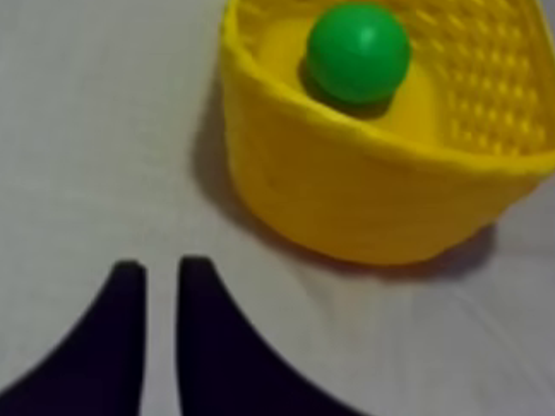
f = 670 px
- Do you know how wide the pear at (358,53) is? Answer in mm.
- About 61 millimeters, judging by the image.
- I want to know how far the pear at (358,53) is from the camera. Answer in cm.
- Depth: 36.9 centimeters.
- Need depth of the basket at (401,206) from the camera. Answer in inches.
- About 10.7 inches from the camera.
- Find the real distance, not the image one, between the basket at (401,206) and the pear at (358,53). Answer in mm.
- Around 123 millimeters.
